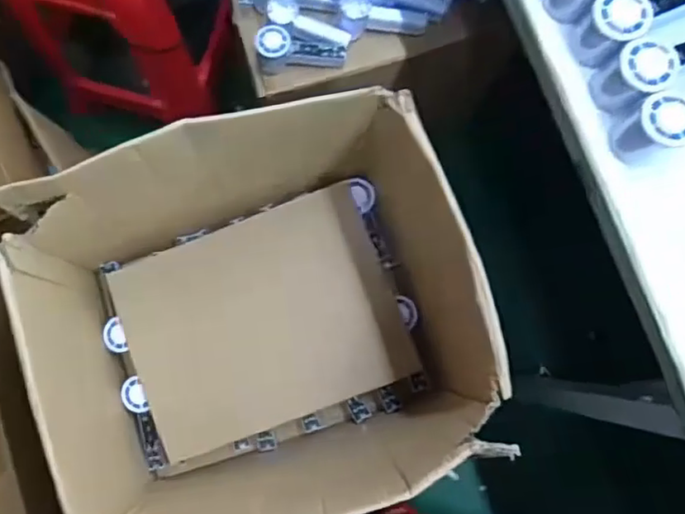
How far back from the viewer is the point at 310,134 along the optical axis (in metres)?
0.828

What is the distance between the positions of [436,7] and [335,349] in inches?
25.47

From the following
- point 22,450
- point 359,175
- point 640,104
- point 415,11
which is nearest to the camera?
point 640,104

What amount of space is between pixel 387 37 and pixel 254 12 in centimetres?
24.5

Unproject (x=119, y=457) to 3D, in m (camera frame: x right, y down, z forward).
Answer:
(-0.327, 0.294, 0.814)

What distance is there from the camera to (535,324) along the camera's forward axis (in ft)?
4.694

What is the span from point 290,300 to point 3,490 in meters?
0.453

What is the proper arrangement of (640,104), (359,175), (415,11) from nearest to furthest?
(640,104)
(359,175)
(415,11)

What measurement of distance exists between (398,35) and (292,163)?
0.381 metres

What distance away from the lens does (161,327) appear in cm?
78.9

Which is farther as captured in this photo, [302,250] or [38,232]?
[302,250]

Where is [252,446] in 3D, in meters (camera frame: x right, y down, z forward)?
(-0.149, 0.312, 0.945)

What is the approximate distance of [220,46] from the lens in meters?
1.335

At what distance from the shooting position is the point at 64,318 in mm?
760

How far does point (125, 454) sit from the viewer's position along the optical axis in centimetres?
84.1

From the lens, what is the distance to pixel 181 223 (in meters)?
0.860

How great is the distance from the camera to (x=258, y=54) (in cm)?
102.2

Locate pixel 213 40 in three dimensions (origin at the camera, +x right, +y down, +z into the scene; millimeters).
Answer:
(-294, -484, 1328)

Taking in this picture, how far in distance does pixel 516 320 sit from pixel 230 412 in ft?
2.779

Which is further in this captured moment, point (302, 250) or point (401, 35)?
point (401, 35)

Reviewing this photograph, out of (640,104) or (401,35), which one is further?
(401,35)

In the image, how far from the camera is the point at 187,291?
79.3 cm

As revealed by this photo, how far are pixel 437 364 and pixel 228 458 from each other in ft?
1.197
